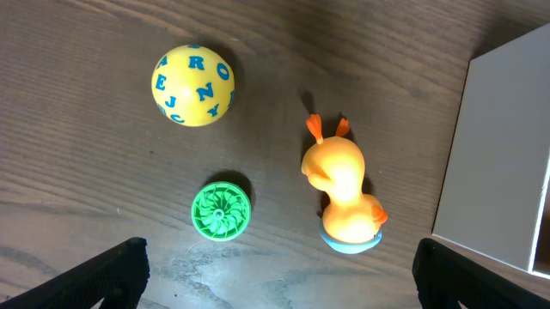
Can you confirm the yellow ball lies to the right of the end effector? no
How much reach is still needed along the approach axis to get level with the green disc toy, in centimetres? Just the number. 12.5
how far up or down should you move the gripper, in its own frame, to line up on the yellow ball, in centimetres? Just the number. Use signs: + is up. 3.1
